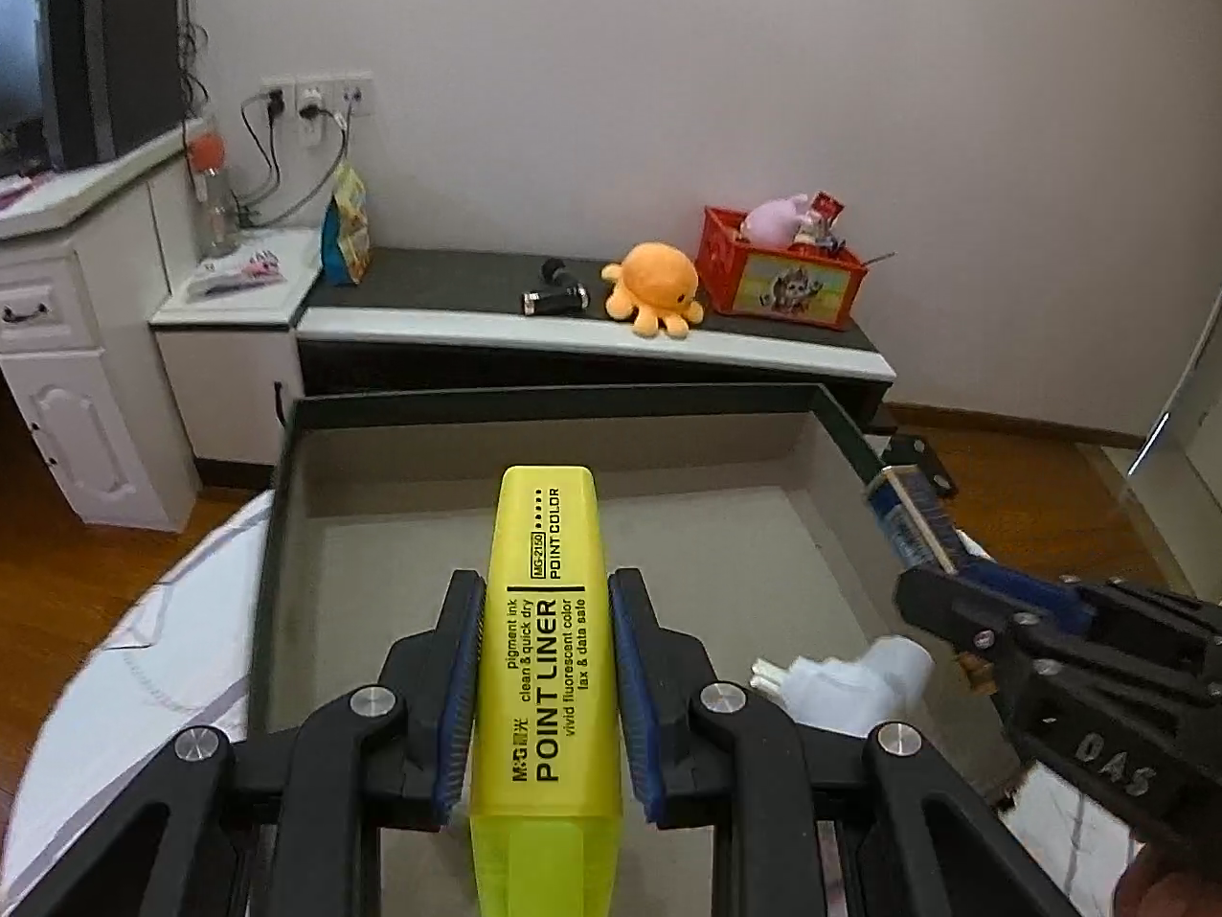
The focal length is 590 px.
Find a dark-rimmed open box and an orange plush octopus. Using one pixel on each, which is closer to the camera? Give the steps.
Dark-rimmed open box: pixel (554, 405), depth ≈ 28.1 cm
Orange plush octopus: pixel (655, 286), depth ≈ 102.2 cm
Comparison: 28.1 < 102.2
Answer: dark-rimmed open box
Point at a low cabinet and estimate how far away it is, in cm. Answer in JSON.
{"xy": [602, 343], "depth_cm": 100.9}
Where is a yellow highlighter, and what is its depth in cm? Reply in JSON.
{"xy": [547, 669], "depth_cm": 9.5}
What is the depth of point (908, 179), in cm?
115.2
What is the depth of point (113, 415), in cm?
85.4
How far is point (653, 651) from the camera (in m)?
0.087
